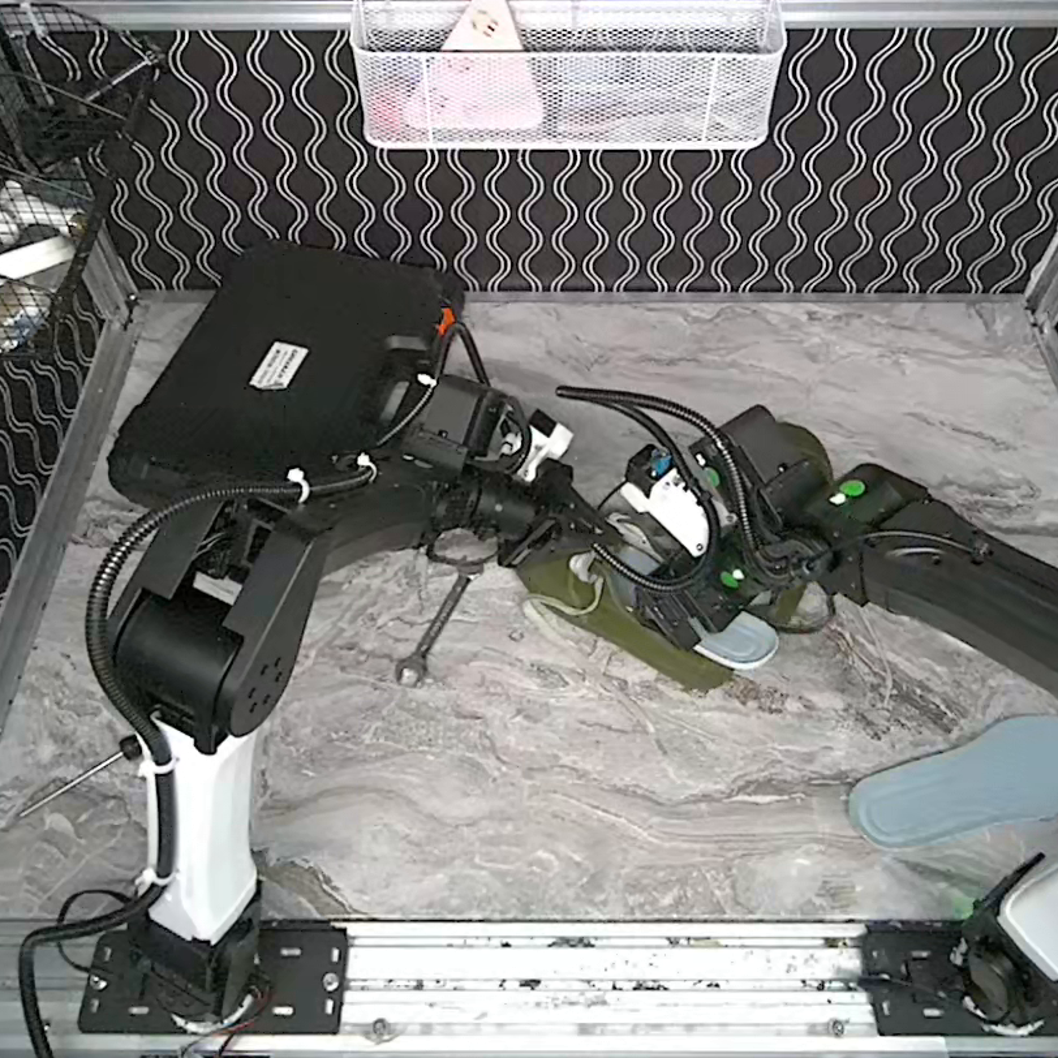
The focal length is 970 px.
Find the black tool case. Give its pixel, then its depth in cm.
(276, 385), 104.9 cm
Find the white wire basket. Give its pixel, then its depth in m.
(600, 65), 1.302 m
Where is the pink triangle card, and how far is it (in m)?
(481, 76), 0.881 m
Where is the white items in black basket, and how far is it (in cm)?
(20, 237), 86.8 cm
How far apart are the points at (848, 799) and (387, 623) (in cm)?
45.0
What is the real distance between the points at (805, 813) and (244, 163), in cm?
90.1
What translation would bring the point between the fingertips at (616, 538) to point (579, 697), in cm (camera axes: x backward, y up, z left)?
0.8, -14.7, 3.6
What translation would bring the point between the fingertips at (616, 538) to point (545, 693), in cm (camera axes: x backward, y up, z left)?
0.5, -14.5, 6.8
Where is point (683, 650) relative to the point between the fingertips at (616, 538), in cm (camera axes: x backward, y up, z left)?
14.8, -6.8, -4.0
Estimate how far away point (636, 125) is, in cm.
92.1
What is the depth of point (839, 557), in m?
0.605
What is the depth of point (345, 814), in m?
0.851
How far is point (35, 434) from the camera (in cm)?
108.5
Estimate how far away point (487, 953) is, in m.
0.782
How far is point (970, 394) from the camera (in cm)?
115.2
